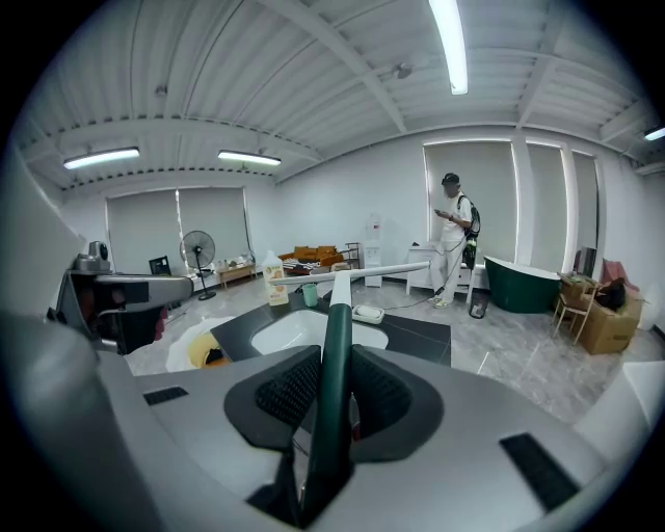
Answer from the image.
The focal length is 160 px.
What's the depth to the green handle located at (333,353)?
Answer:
10cm
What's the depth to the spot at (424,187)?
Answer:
249cm
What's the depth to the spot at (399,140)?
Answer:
247cm
